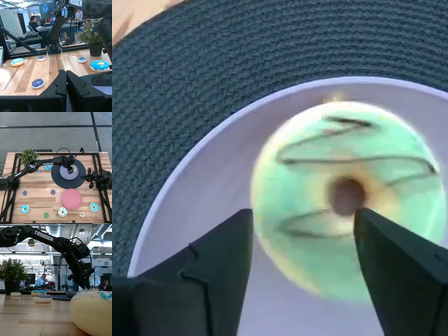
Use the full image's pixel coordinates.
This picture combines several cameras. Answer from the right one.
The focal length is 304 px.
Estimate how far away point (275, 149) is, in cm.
10.5
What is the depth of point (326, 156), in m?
0.103
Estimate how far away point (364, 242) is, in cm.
9.5
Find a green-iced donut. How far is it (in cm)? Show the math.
Pixel: (387, 202)
Edge pixels: (272, 259), (418, 133)
Span in the image = sqrt((418 - 272)^2 + (259 - 133)^2) = 193 px
Physical span: about 6.7 cm
Depth = focal length * physical span / span in the image = 304 * 6.7 / 193 = 10.6 cm
